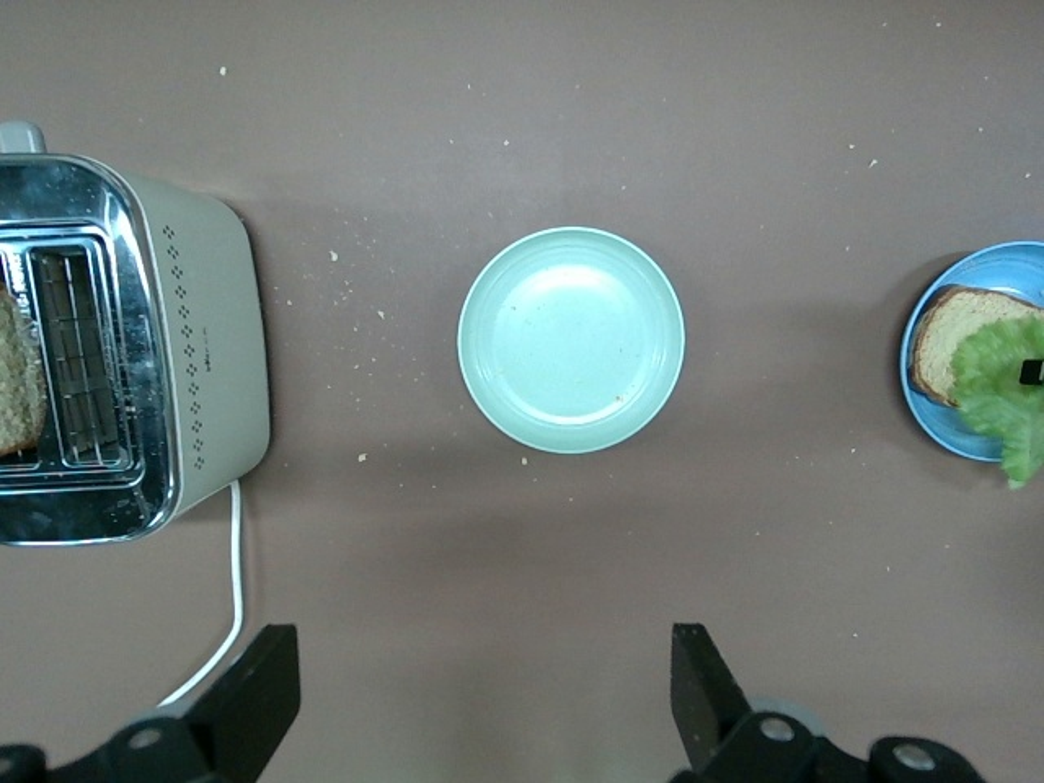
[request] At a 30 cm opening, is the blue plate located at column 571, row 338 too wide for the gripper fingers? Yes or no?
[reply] no
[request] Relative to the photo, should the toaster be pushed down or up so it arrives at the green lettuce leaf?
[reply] down
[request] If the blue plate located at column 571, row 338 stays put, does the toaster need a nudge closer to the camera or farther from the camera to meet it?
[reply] farther
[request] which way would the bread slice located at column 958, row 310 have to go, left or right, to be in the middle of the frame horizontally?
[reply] left
